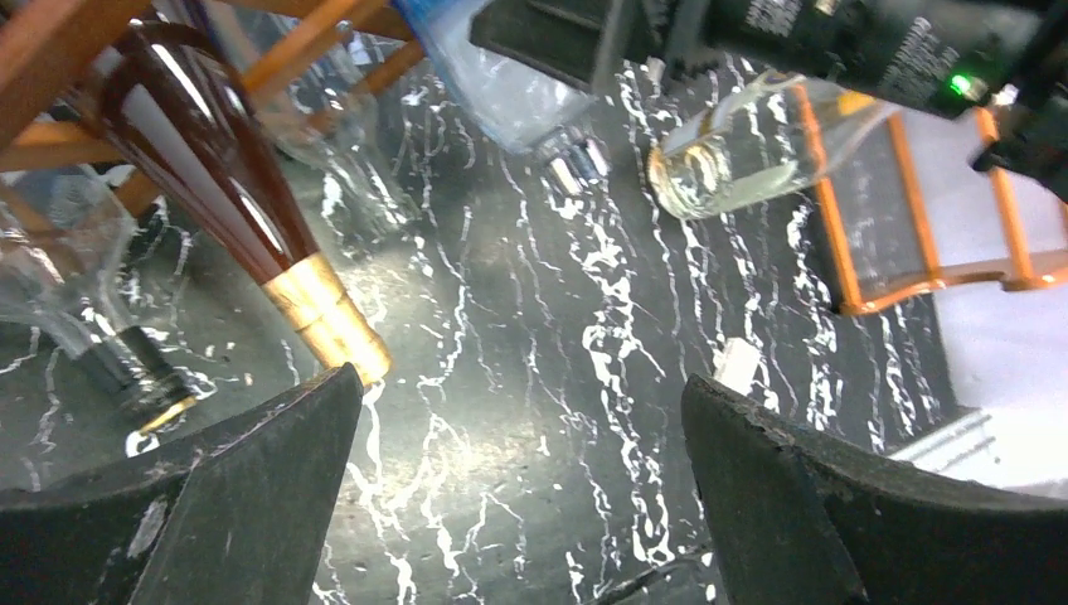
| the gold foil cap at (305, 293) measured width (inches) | 1.0 |
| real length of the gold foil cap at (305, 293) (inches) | 2.4 |
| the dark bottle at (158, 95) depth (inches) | 7.9 |
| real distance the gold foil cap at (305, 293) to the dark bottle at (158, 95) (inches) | 3.5 |
